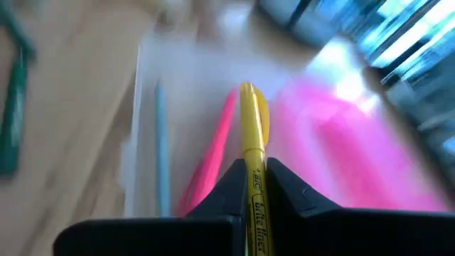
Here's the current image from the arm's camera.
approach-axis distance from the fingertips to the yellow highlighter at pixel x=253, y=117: 0.017 m
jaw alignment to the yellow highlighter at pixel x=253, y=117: right 0.001 m, then up 0.020 m
